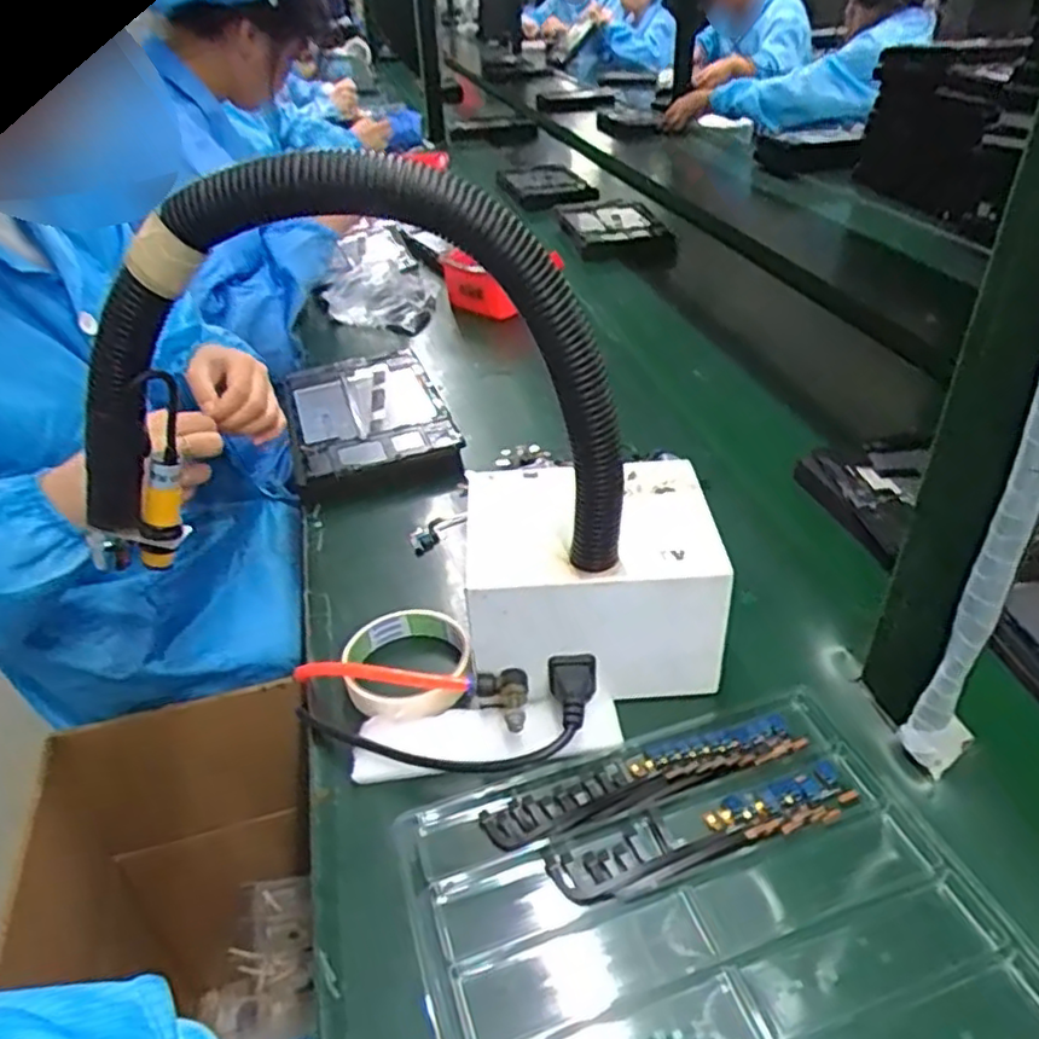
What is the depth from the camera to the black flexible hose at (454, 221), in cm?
38.6
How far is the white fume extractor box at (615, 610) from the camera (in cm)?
51.5
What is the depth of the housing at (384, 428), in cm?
78.9
